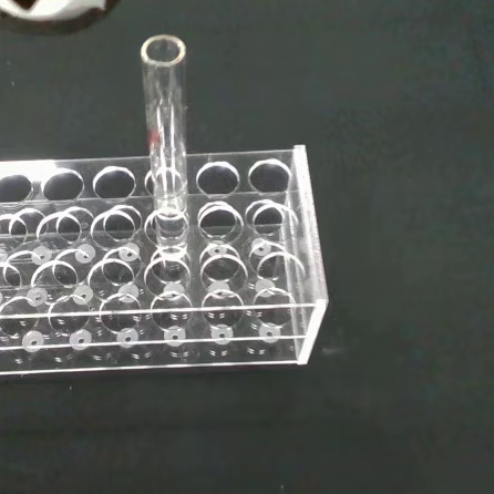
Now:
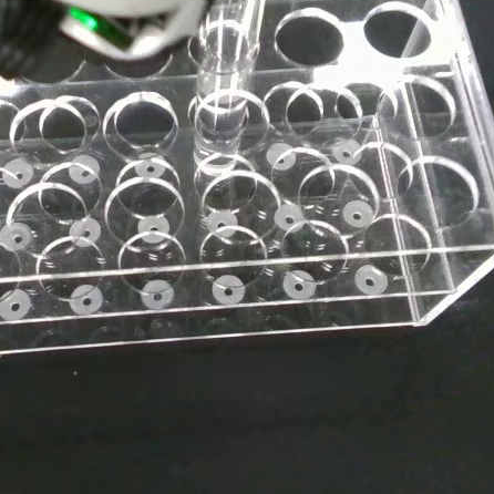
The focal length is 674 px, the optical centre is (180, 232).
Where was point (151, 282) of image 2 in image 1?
[123, 329]
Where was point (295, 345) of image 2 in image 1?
[217, 374]
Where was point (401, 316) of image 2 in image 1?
[289, 356]
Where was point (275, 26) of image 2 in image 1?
[197, 171]
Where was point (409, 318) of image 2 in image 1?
[294, 358]
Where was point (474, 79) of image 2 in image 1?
[310, 206]
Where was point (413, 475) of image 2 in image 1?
[288, 461]
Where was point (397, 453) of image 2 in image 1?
[278, 446]
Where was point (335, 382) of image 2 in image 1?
[242, 399]
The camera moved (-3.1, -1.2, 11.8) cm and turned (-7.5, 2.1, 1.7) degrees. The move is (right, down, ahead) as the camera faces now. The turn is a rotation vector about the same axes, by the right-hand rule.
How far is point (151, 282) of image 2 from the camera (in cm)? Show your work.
Match in image 1: (123, 329)
Lens distortion: small
Corrected for the turn = (123, 329) rotated by (7.5, -2.1, -1.7) degrees = (100, 242)
Parallax in x = 100 - 151 = -51 px
Pixels from centre = 100 - 180 = -80 px
Depth = (focal length * move right - pixels from centre * move ahead) / parallax = (674 * (-3.1) - (-80) * 11.8) / (-51) = (-2089.4 - (-944)) / (-51) = -1145.4 / (-51) = 22.5 cm
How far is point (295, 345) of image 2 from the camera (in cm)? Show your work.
Match in image 1: (217, 374)
Lens distortion: small
Corrected for the turn = (217, 374) rotated by (7.5, -2.1, -1.7) degrees = (195, 283)
Parallax in x = 195 - 295 = -100 px
Pixels from centre = 195 - 180 = 15 px
Depth = (focal length * move right - pixels from centre * move ahead) / parallax = (674 * (-3.1) - 15 * 11.8) / (-100) = (-2089.4 - 177) / (-100) = -2266.4 / (-100) = 22.7 cm
